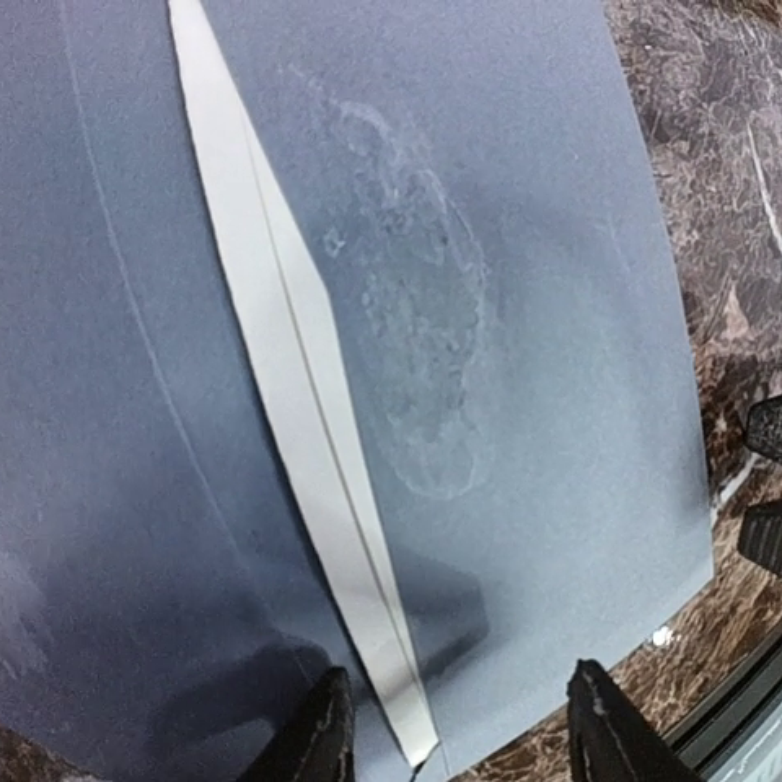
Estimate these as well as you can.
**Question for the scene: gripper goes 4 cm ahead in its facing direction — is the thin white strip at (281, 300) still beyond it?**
no

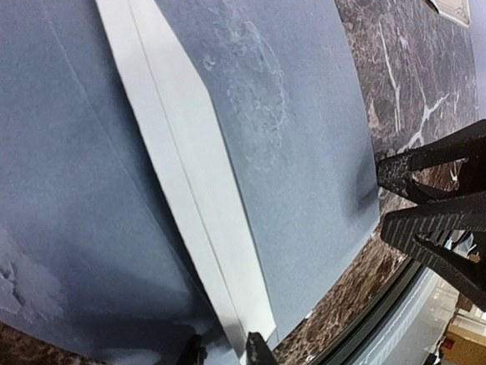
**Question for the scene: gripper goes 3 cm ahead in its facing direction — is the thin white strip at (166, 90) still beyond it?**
no

